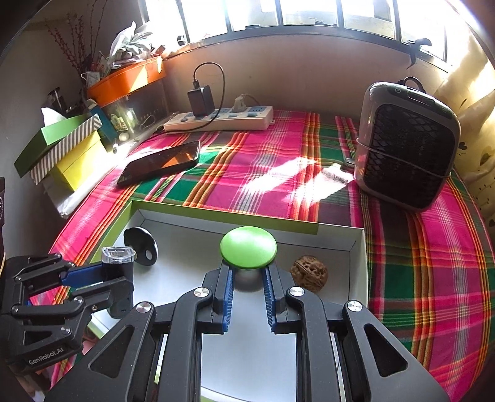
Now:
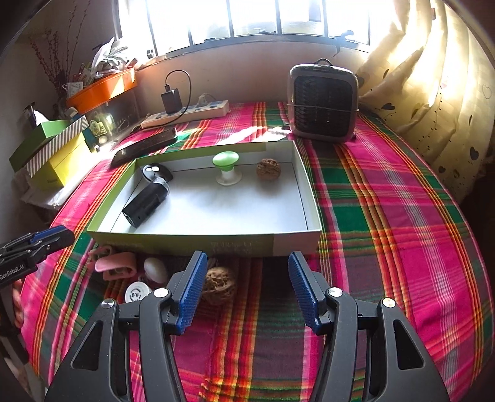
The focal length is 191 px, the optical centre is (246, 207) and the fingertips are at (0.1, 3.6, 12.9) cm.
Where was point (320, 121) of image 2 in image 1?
[398, 180]
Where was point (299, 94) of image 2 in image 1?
[380, 133]
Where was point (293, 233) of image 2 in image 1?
out of view
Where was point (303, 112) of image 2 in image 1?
[379, 162]
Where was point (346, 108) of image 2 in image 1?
[439, 171]
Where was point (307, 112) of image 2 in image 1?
[384, 163]
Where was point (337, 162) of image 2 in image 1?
[406, 253]
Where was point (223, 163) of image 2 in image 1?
[240, 261]
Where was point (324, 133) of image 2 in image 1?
[399, 198]
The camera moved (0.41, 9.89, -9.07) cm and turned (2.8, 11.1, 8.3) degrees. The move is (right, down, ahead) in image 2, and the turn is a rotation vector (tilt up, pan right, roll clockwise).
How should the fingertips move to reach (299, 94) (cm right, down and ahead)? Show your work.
In image 1: (380, 133)
Lens distortion: too large to triangulate
Estimated depth ≈ 25.6 cm
Right of the camera ≈ 8.5 cm
Down from the camera ≈ -17.9 cm
Offset = (right, down, depth) - fingertips = (8.5, -17.9, 25.6) - (0.1, 3.6, 12.9) = (8.4, -21.5, 12.7) cm
Would closing now pinch that exact spot? no
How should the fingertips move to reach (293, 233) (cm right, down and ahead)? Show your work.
In image 1: out of view, so can't triangulate
Estimated depth ≈ 13.4 cm
Right of the camera = (x - centre x) · depth / focal length = (293 - 246) · 13.4 / 191 = 3.3 cm
Down from the camera = (y - centre y) · depth / focal length = (233 - 207) · 13.4 / 191 = 1.8 cm
Offset = (right, down, depth) - fingertips = (3.3, 1.8, 13.4) - (0.1, 3.6, 12.9) = (3.2, -1.8, 0.5) cm
Would closing now pinch that exact spot? maybe
